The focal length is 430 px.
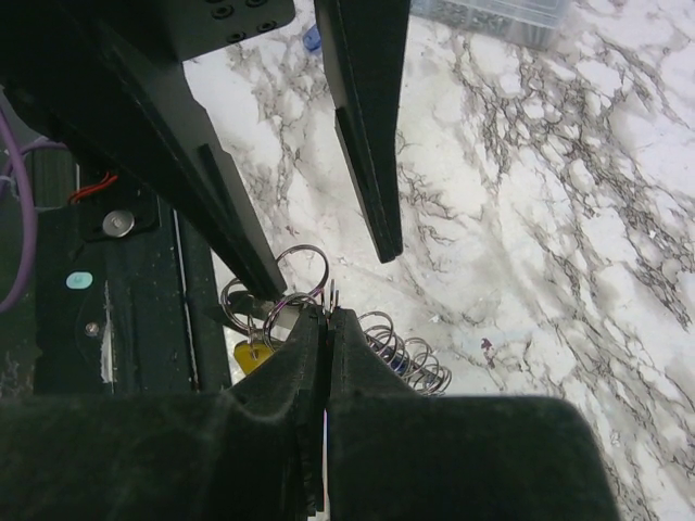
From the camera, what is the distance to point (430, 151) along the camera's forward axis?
0.434 m

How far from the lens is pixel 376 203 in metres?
0.116

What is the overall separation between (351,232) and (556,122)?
0.255m

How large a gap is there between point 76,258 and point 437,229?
333 mm

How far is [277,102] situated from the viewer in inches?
18.35

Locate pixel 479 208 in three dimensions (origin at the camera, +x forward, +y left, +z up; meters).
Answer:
(0.405, -0.123, 0.052)

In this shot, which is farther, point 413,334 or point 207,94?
point 207,94

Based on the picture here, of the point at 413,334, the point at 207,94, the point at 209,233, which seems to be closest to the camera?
the point at 209,233

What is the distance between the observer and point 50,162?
0.437m

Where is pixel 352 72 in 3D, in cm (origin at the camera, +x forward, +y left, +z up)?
(9.0, 0.0, 4.0)

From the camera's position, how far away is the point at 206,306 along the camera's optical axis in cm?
37.1

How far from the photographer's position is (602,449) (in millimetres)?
317

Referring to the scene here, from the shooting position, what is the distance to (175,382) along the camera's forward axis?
34.5 centimetres

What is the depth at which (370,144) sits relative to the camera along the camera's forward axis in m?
0.104

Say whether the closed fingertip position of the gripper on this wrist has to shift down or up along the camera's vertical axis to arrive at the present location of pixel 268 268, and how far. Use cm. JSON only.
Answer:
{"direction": "up", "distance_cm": 1.8}

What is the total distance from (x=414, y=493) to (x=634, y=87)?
57.8 centimetres

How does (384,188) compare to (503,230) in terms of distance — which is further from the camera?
(503,230)

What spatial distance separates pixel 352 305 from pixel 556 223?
0.682 feet

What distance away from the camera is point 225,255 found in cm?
11.4

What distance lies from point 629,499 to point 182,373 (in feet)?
1.150

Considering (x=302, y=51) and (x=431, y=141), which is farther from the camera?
(x=302, y=51)

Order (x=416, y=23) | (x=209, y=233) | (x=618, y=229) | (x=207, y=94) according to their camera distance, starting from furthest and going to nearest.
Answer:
(x=416, y=23), (x=207, y=94), (x=618, y=229), (x=209, y=233)

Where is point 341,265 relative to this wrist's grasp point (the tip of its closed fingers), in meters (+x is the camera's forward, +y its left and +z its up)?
(0.234, 0.003, 0.018)

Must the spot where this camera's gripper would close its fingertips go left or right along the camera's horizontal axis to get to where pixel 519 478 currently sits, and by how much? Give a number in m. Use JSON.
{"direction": "right", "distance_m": 0.017}

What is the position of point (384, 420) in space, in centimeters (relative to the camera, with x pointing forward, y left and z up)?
(3.1, -0.3, -1.2)

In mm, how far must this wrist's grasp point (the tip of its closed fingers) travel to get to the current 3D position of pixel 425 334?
221

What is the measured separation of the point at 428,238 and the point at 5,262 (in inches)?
15.34
